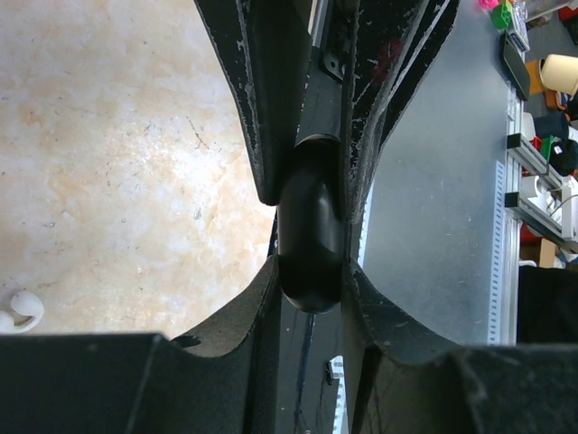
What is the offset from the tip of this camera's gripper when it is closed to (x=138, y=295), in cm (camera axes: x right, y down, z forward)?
(-12.2, 3.9, 15.0)

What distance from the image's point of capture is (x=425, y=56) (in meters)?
0.128

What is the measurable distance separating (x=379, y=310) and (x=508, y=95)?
864mm

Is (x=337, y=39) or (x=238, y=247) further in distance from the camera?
(x=337, y=39)

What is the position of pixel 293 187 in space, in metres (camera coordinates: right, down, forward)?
(0.002, -0.010, 0.129)

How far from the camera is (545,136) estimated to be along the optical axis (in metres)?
2.853

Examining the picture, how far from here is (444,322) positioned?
558 mm

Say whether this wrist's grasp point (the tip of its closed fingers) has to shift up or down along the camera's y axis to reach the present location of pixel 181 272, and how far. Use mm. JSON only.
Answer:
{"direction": "down", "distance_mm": 26}

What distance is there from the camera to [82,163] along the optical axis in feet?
0.927

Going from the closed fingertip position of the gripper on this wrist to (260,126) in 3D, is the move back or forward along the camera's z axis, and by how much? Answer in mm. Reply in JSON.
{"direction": "back", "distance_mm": 34}

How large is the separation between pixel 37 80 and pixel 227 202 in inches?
6.35

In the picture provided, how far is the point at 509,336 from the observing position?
0.698m

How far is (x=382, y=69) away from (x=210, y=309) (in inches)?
11.15

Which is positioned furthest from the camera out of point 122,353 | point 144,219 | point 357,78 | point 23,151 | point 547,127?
point 547,127

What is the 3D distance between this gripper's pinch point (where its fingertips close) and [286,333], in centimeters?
24.9

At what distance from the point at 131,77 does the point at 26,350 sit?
1.034 feet

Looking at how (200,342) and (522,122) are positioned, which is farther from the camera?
(522,122)

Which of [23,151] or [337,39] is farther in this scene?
[337,39]

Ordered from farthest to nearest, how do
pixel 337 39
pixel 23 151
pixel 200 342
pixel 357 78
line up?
pixel 337 39
pixel 23 151
pixel 357 78
pixel 200 342

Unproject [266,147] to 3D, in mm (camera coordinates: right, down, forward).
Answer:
(-7, -21, 121)

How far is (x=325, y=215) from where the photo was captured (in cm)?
12.8

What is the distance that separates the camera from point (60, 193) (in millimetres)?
273

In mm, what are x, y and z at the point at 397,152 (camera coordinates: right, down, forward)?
(147, -87, 519)

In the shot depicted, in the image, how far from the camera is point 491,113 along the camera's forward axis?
2.375 ft

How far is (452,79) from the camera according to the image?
2.080 ft

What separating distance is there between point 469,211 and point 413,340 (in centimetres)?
62.7

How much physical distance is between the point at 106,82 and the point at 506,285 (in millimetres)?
716
